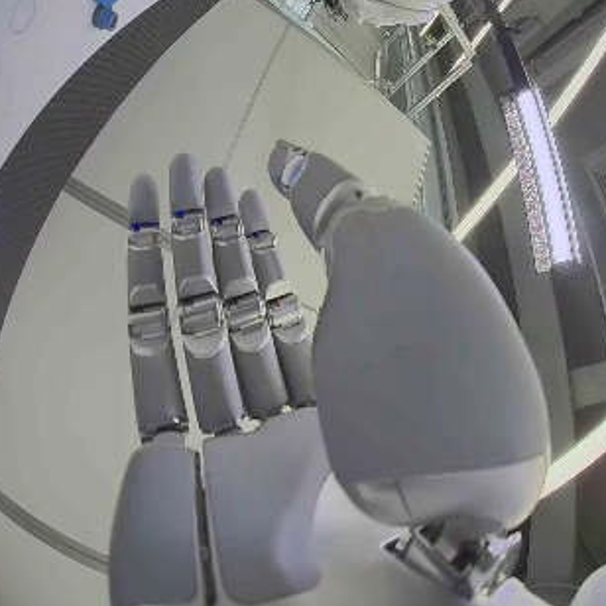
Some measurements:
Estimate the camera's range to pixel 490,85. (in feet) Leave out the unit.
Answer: 6.6
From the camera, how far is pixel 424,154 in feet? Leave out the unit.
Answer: 4.4
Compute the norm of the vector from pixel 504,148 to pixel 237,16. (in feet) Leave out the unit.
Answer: 8.3
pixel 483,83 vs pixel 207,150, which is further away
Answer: pixel 483,83
